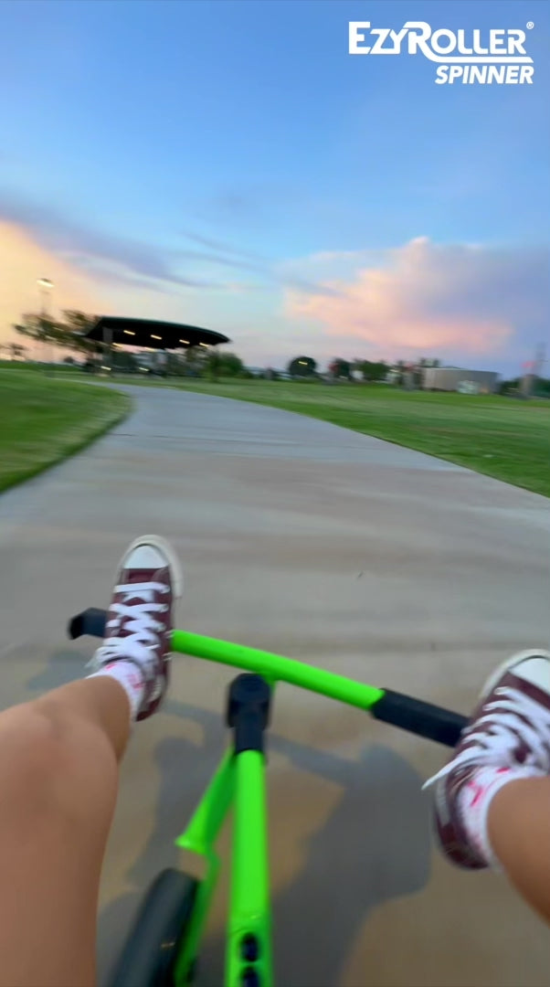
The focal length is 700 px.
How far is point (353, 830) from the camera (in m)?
0.80
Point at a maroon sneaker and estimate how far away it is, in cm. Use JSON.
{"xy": [142, 616], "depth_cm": 94.2}
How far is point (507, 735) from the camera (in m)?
0.77
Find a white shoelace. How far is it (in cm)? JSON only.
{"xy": [133, 625], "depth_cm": 93.0}
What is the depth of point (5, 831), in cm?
57.5
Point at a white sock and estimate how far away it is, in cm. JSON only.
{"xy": [481, 801], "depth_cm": 69.2}
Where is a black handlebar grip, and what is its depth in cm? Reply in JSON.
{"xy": [419, 717], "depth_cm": 78.6}
